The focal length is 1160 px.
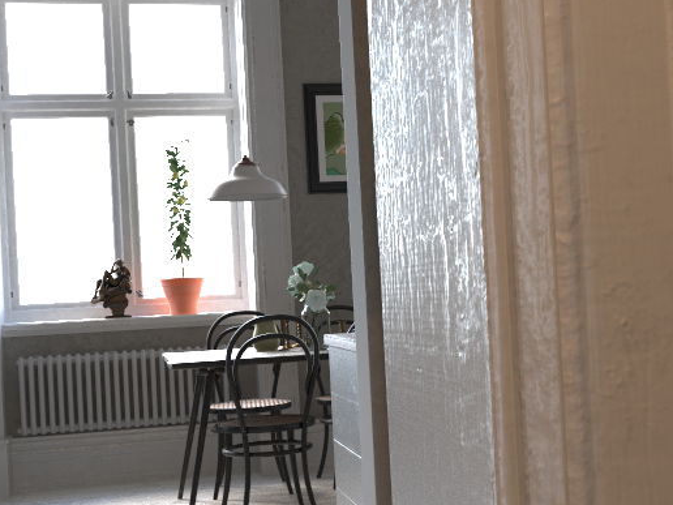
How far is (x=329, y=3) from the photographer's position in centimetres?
654

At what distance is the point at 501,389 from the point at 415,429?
0.84 ft

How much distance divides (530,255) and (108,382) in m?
5.72

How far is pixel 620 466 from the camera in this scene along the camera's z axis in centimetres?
85

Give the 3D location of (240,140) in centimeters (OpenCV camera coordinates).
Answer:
(-55, -65, 678)

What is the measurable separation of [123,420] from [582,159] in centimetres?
579

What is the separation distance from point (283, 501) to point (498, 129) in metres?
4.86

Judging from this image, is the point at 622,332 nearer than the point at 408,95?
Yes

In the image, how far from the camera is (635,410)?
0.86 m

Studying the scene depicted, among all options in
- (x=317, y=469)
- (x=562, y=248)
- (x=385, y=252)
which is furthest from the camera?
(x=317, y=469)

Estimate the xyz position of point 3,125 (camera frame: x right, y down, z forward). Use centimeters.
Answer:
(-184, -70, 657)

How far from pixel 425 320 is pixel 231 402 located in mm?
5100

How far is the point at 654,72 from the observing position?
2.85 feet

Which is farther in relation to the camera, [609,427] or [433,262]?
[433,262]

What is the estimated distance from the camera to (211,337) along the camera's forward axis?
21.5 feet

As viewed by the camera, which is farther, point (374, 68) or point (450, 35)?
point (374, 68)

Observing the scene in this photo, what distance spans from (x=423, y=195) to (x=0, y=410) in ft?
18.0

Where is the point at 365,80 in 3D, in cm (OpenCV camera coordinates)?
(8, -46, 308)

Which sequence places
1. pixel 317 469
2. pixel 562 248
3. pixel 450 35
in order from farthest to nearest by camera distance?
pixel 317 469 → pixel 450 35 → pixel 562 248

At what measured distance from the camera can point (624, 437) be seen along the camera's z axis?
0.85 metres

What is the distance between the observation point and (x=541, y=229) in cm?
85

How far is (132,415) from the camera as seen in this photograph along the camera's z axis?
6470mm

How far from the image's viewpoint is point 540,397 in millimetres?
848
